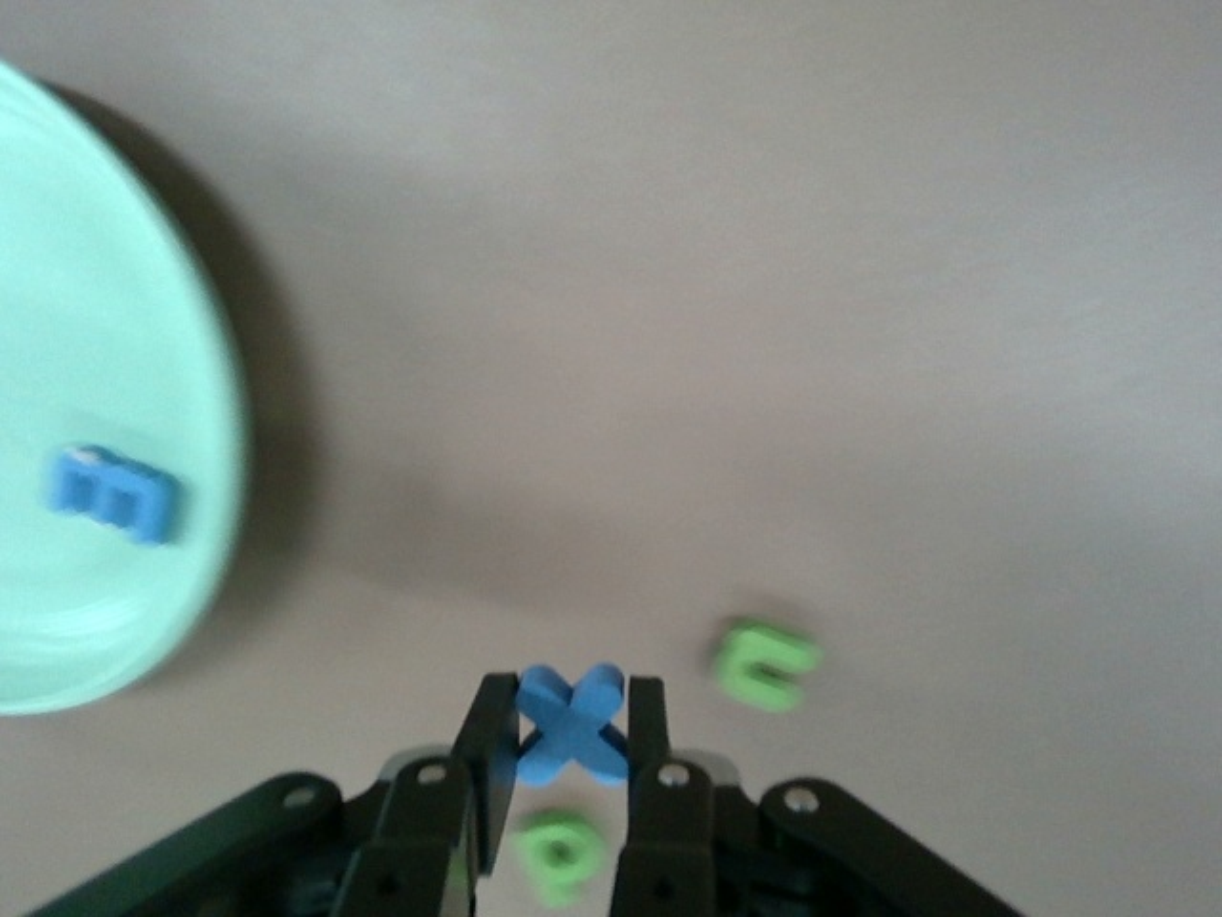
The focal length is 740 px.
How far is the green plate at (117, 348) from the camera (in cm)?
21.4
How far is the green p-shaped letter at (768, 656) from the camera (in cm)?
23.1
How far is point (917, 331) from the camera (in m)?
0.200
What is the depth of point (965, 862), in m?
0.239
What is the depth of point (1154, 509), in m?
0.205
